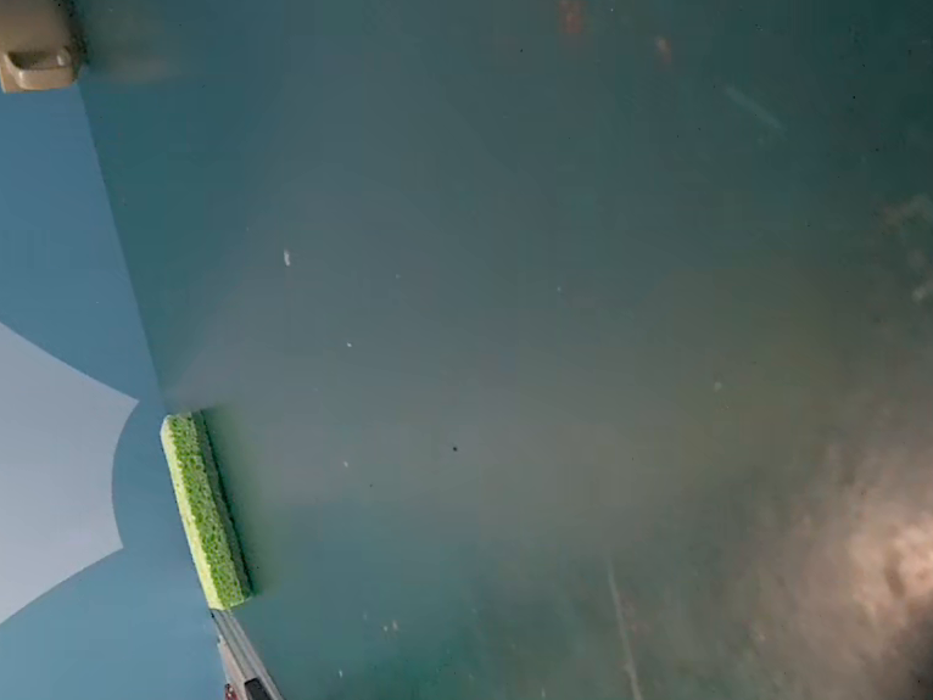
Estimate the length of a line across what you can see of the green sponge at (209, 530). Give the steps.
Physical size ≈ 11.6 cm
Edge pixels: (177, 415), (231, 608)
Size in the image = √((231 - 177)² + (608 - 415)²) = 200 px
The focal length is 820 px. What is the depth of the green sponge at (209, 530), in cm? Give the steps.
Distance = focal length × physical size / size in the image = 820 × 11.6 / 200 = 47.6 cm
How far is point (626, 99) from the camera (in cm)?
10.6
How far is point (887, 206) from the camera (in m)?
0.08
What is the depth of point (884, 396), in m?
0.08
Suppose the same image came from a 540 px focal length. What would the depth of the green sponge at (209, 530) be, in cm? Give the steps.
Distance = focal length × physical size / size in the image = 540 × 11.6 / 200 = 31.3 cm
